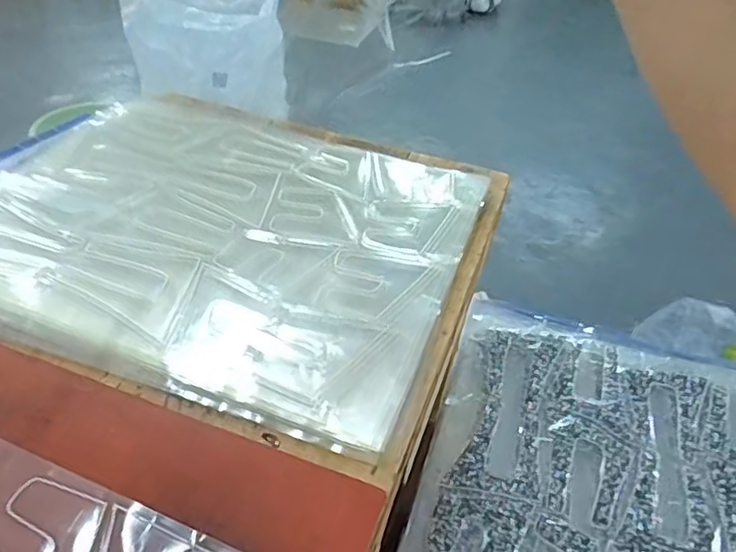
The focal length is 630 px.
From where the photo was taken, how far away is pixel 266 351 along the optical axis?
0.584 meters

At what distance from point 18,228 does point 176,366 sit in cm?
28.3

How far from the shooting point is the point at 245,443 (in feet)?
1.679

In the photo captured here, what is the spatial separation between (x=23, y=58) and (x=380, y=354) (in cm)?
239.1

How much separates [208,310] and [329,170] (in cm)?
28.4

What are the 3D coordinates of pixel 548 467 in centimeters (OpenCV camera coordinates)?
(21.9, 23.4, 78.4)

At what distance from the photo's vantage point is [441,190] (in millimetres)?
794

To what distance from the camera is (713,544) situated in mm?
724

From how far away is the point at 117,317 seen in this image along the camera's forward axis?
1.959ft

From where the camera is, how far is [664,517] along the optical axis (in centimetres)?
74.8

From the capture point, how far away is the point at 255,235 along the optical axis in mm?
701

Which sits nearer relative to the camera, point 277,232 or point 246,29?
point 277,232

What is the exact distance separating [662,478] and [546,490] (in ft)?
0.489

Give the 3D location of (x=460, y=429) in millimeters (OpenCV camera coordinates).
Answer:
(118, 197, 817)

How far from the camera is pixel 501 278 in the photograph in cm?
182.8

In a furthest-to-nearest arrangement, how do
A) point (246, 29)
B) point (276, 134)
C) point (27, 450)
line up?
1. point (246, 29)
2. point (276, 134)
3. point (27, 450)

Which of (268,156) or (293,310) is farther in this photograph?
(268,156)

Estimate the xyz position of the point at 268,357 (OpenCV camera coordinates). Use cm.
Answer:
(-9.3, 7.6, 57.9)

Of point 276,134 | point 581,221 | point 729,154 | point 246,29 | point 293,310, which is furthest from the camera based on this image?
point 581,221

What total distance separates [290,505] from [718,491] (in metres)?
0.572

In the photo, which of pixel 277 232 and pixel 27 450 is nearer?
pixel 27 450

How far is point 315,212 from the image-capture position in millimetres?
751

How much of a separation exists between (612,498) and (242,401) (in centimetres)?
47.9
